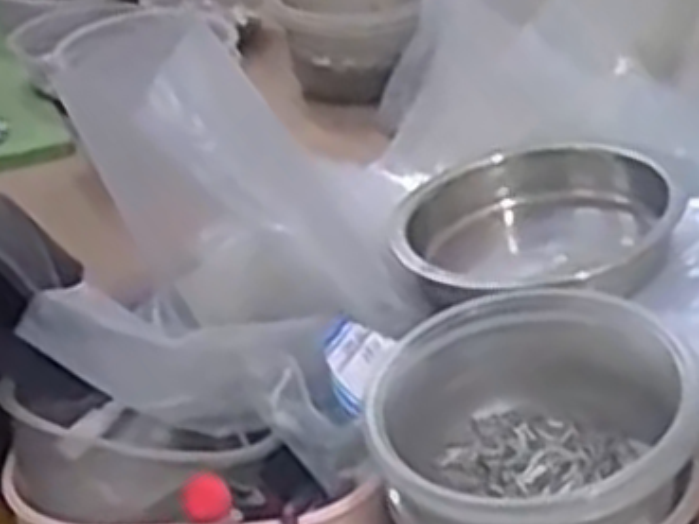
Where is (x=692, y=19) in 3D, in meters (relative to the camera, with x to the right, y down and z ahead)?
(0.153, -0.109, 0.663)

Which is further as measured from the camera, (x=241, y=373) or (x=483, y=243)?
(x=483, y=243)

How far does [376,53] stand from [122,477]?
0.468 metres

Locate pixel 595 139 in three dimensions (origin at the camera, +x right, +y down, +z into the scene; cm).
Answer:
(11.4, -5.7, 68.6)

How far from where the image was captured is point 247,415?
58.5 centimetres

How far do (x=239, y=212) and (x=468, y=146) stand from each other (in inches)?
5.56

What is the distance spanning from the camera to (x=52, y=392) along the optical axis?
575 mm

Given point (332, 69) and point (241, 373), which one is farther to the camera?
point (332, 69)

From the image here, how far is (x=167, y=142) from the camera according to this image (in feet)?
1.867

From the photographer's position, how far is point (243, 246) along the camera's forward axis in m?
0.638

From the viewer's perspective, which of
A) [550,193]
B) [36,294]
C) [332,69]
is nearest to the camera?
[36,294]

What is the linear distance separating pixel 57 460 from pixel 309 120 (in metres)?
0.478

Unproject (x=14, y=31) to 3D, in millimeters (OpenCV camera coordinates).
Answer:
(-243, -167, 1044)

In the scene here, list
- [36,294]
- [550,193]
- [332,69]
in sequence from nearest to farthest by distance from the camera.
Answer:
[36,294] → [550,193] → [332,69]

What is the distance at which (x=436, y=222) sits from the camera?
2.204 feet

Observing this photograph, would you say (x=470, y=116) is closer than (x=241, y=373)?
No

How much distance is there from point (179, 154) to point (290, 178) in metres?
0.069

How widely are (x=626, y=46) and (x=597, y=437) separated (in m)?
0.207

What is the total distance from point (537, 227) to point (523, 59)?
0.083 m

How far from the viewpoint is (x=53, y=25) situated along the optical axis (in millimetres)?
1023

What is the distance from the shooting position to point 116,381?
1.929ft

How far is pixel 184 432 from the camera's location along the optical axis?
0.577m

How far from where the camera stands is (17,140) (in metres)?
0.949
